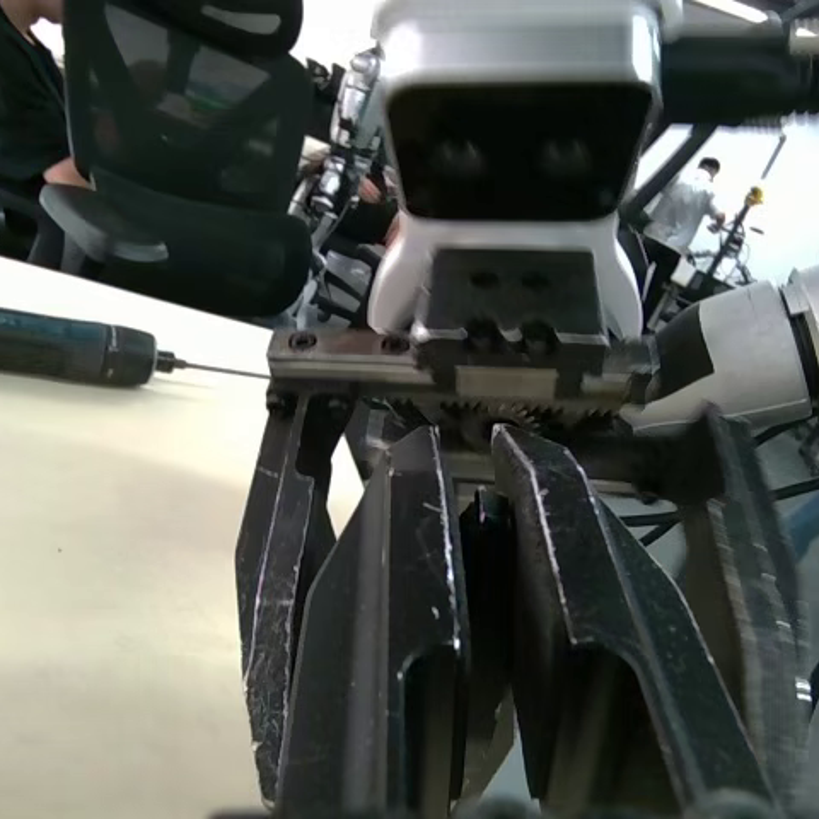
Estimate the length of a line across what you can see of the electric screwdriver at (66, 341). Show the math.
True span ≈ 4.0 cm
Endpoints: (61, 380), (69, 319)
Apparent span = √((69 - 61)² + (380 - 319)²) = 62 px
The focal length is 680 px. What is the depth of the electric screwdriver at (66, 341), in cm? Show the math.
Depth = focal length × true span / apparent span = 680 × 4.0 / 62 = 43.9 cm
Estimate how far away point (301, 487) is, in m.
0.11
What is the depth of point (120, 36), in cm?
96.6
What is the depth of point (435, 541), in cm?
6.5
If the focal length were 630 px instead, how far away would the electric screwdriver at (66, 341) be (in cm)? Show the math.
Depth = focal length × true span / apparent span = 630 × 4.0 / 62 = 40.6 cm
